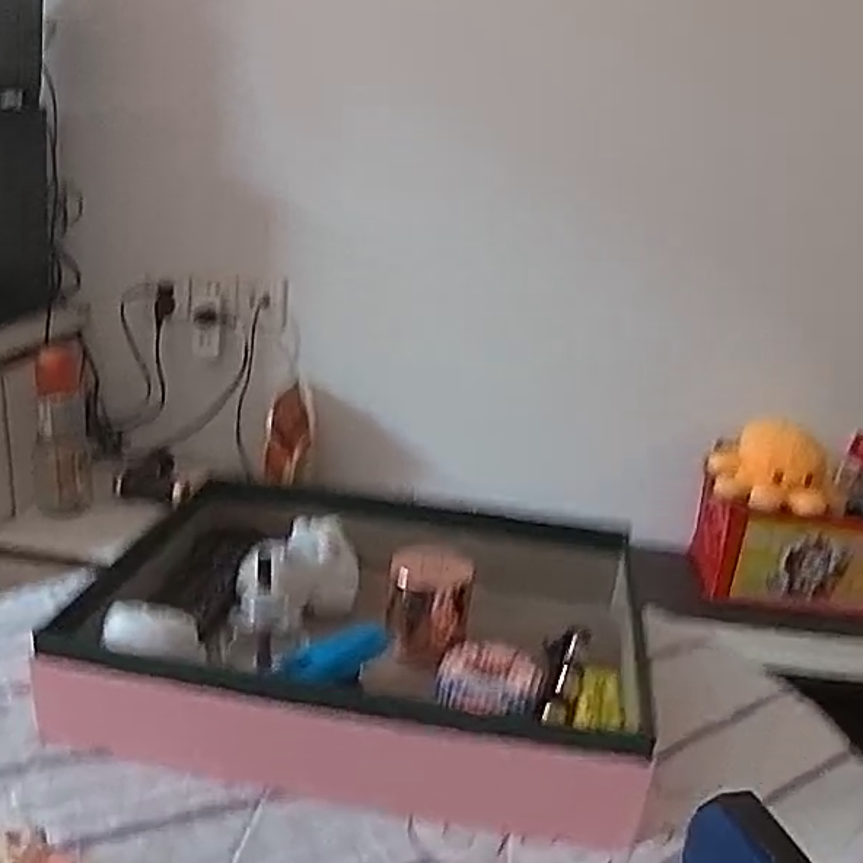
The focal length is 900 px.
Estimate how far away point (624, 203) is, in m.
1.292
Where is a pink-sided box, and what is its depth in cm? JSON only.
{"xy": [429, 760], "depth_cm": 36.5}
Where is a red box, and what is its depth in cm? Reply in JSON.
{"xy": [833, 563], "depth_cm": 120.6}
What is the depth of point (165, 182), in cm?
144.8
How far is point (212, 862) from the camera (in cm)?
34.7
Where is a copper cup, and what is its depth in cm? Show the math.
Pixel: (429, 608)
Opposite edges: (421, 667), (435, 548)
Apparent span = sqrt((435 - 421)^2 + (667 - 548)^2) = 120 px
Physical span ≈ 6.5 cm
Depth = focal length * physical span / apparent span = 900 * 6.5 / 120 = 48.8 cm
